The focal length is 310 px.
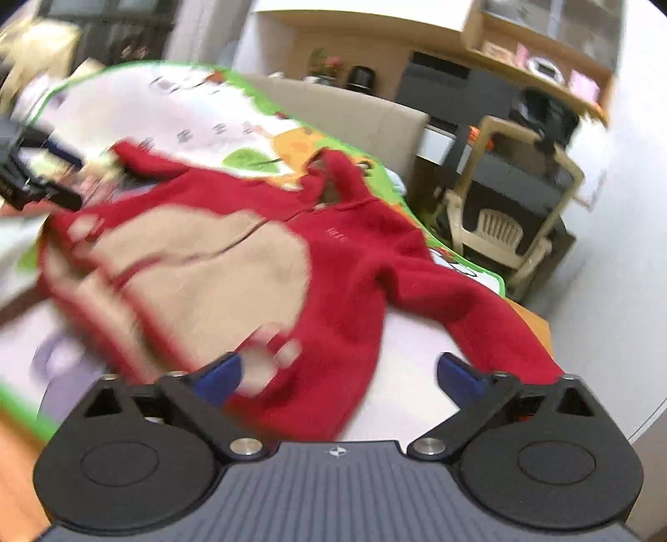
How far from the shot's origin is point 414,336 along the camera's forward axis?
298mm

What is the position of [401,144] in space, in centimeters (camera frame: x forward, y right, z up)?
(140.8, 31.6, 67.5)

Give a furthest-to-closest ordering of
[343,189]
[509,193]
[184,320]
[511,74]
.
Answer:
[511,74] > [509,193] > [343,189] > [184,320]

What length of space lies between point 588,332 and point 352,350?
96.0 centimetres

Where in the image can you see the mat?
[125, 109]

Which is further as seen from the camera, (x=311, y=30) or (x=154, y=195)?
(x=311, y=30)

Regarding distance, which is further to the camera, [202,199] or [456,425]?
[202,199]

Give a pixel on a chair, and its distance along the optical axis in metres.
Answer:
(513, 209), 1.055 metres

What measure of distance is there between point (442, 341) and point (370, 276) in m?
0.102

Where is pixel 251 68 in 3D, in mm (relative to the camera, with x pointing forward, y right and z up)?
(1879, -649, 1608)

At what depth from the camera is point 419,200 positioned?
1.579 meters

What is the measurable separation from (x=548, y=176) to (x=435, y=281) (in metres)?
1.005

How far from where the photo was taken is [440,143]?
1378 mm

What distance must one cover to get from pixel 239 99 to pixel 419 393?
2.955 feet

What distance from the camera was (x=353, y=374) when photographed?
21.8 centimetres

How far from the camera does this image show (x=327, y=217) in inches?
17.00

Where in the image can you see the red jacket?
(346,267)

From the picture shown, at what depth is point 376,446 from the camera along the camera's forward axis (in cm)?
5.9

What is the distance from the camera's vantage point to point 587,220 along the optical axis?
44.54 inches

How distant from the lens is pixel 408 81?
5.314 ft
